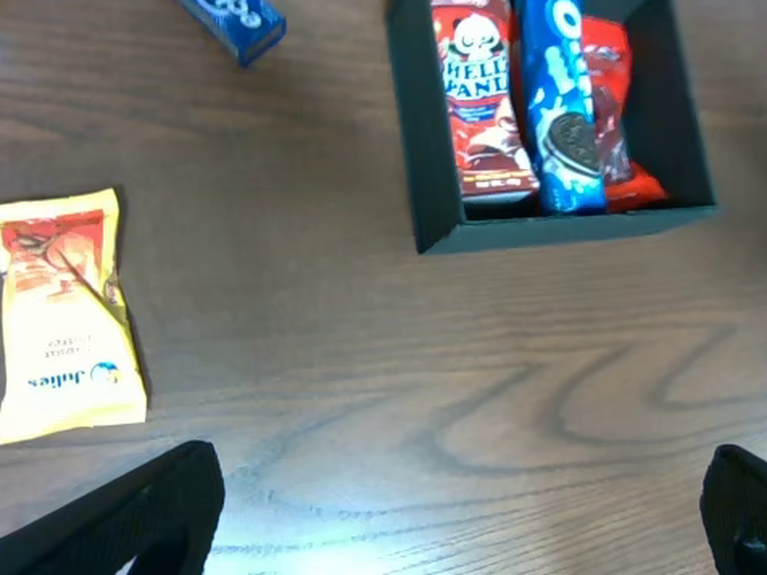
- remaining stroke from fingertips to the blue Oreo pack at (556, 76): 295 mm
- the yellow packet at (47, 237) distance along gripper axis: 183 mm
- the blue Oreo pack at (556, 76) left or right of hand: Right
- the yellow packet at (47, 237) L-R distance from jaws: 215 mm to the left
